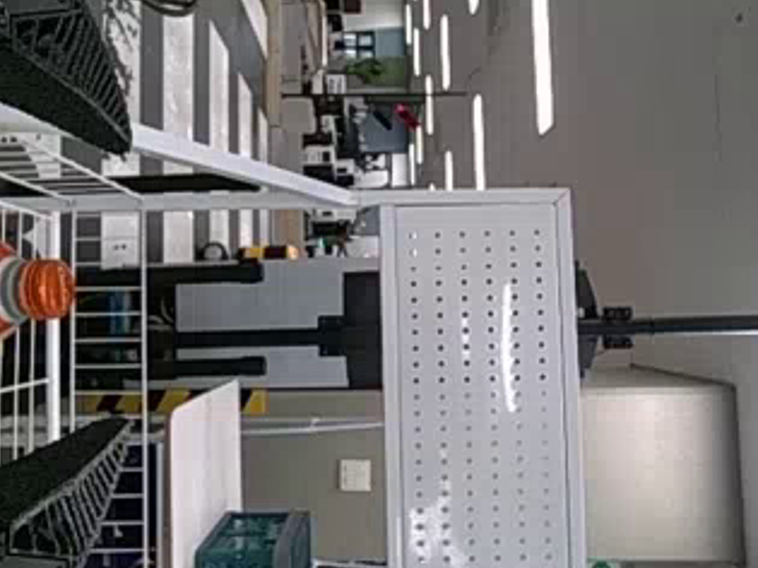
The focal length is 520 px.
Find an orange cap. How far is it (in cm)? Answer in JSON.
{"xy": [44, 285], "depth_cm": 31.4}
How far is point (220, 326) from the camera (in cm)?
224.1
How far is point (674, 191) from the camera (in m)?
2.468
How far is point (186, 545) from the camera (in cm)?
123.6
